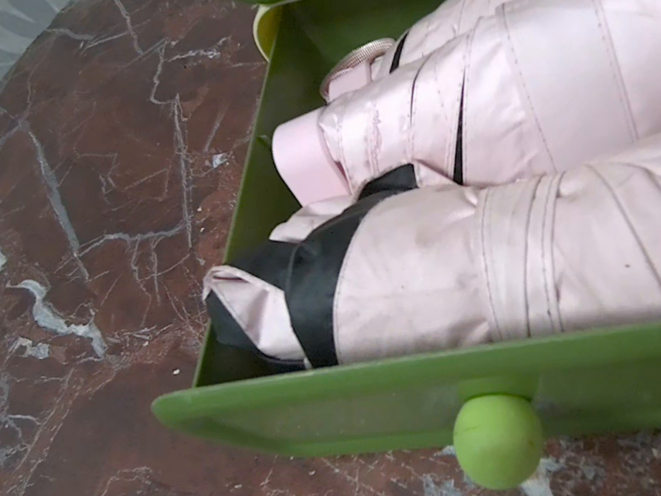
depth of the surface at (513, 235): 12.5 centimetres
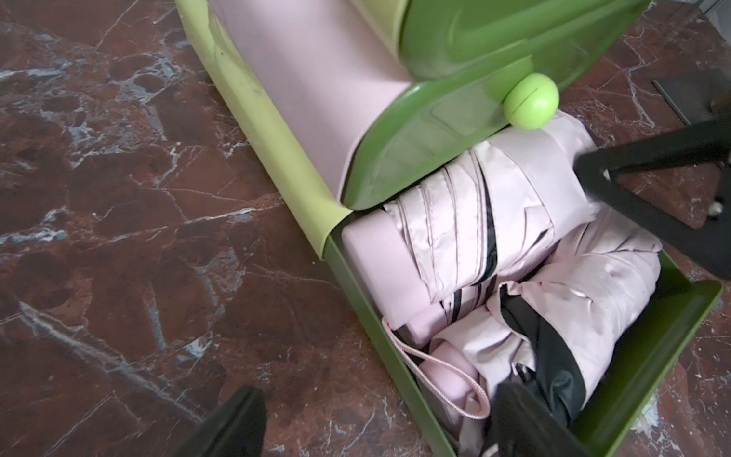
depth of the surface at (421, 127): 11.0 centimetres
